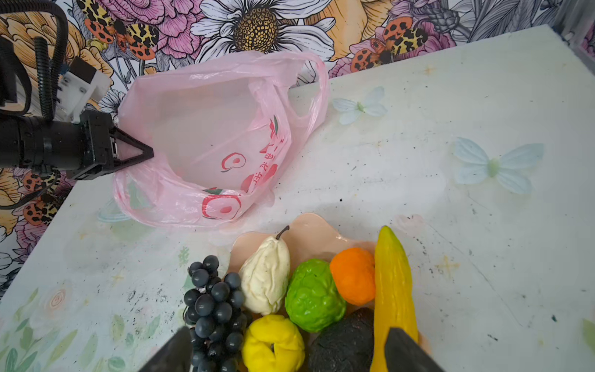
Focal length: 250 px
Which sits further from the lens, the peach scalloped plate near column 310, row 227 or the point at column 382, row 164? The point at column 382, row 164 is deeper.
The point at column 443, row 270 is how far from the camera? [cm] 29.9 cm from the camera.
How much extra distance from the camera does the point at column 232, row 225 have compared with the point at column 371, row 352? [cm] 20.1 cm more distance.
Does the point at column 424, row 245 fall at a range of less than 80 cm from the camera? Yes
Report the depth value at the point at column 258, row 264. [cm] Roughly 27.4 cm from the viewpoint.
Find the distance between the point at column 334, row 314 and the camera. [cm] Somewhere near 25.1 cm.
